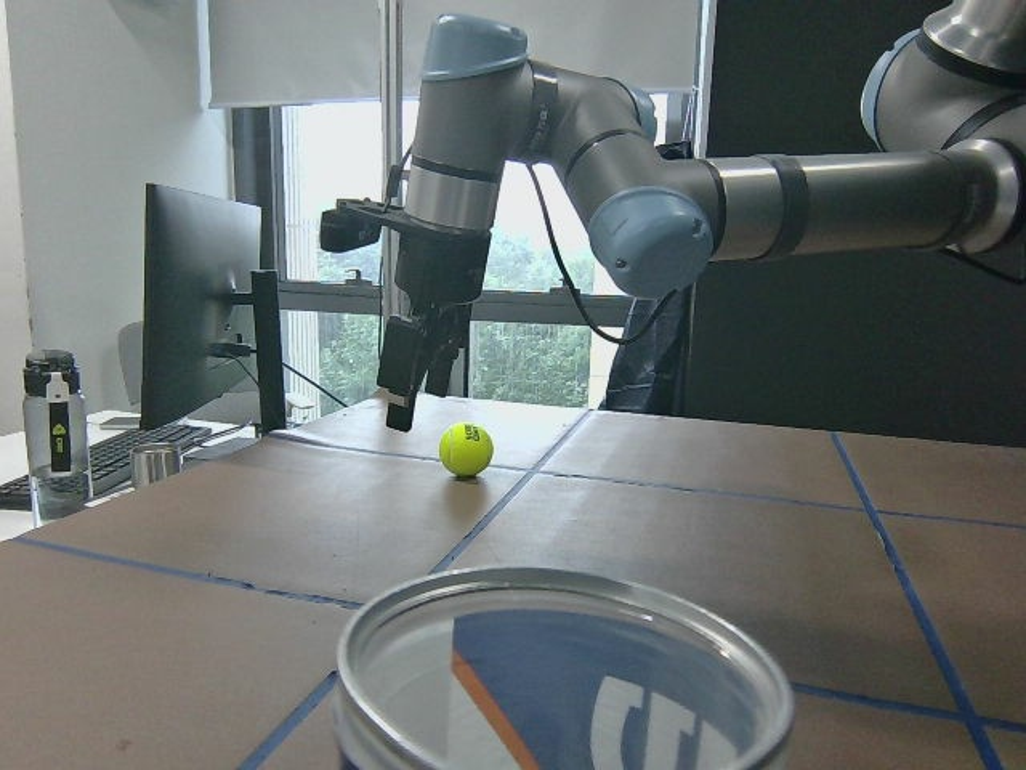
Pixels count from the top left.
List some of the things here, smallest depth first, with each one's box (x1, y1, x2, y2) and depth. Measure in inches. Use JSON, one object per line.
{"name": "yellow tennis ball", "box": [439, 422, 494, 478], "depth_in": 35.3}
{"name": "clear water bottle", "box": [24, 350, 91, 526], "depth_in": 36.1}
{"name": "silver metal cup", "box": [130, 443, 183, 488], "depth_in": 36.5}
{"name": "black computer monitor", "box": [139, 183, 285, 430], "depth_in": 44.8}
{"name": "black keyboard", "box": [0, 424, 212, 510], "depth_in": 47.4}

